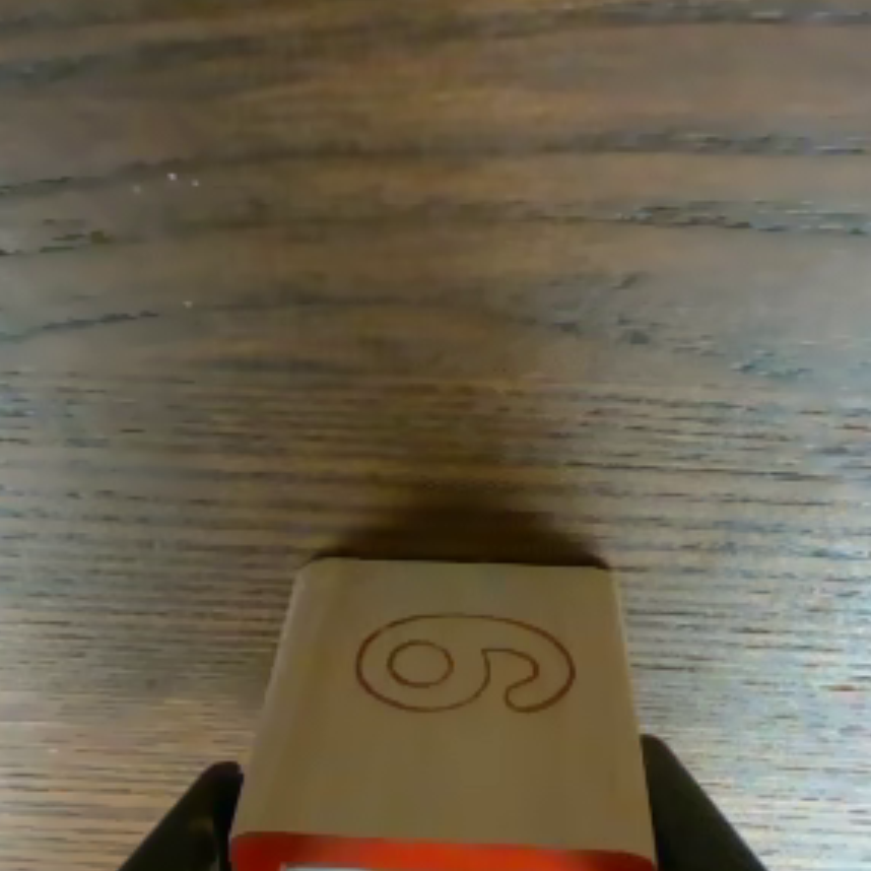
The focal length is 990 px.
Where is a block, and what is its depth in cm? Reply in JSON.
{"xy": [446, 866], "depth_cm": 7.0}
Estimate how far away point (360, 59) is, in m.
0.069
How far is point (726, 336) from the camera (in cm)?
7.9
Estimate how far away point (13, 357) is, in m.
0.084
